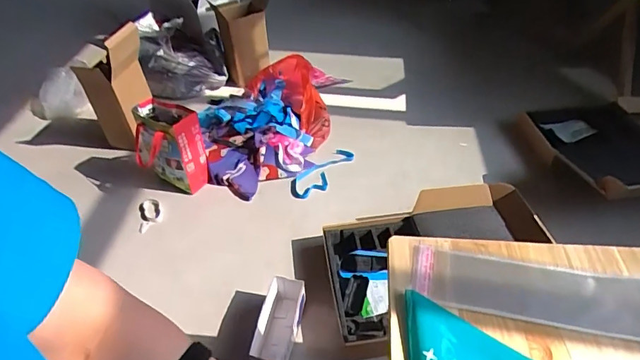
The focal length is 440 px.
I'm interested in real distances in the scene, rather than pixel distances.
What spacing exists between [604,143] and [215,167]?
4.539 feet

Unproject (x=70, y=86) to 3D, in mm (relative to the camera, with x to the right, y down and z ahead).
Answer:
(-1060, -398, 1853)

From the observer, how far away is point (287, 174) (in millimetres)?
1506

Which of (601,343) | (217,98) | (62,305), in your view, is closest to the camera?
(62,305)

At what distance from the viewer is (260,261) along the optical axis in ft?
4.194

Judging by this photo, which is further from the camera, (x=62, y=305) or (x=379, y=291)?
(x=379, y=291)

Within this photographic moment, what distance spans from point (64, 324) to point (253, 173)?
1.224 m

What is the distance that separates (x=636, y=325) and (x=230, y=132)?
1.354 m

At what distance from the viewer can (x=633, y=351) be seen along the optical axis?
514mm

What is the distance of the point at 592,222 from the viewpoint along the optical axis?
4.125ft

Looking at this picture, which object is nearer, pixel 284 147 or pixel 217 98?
pixel 284 147

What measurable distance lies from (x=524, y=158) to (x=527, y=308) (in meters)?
1.273

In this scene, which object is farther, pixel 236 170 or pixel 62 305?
pixel 236 170

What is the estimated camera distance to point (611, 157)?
62.01 inches

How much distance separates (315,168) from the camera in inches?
60.06

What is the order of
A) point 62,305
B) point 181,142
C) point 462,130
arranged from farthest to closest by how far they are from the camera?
point 462,130 → point 181,142 → point 62,305

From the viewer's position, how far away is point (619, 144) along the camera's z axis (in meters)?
1.540

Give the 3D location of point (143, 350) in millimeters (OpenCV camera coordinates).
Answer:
(-125, 121, 308)

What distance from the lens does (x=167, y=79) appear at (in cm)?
183.9

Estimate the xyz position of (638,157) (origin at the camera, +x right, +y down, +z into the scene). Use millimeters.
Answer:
(1144, -83, 1566)

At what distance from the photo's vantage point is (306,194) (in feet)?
4.798

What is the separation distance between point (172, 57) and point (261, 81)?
1.548ft

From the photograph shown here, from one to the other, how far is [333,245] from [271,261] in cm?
18.9
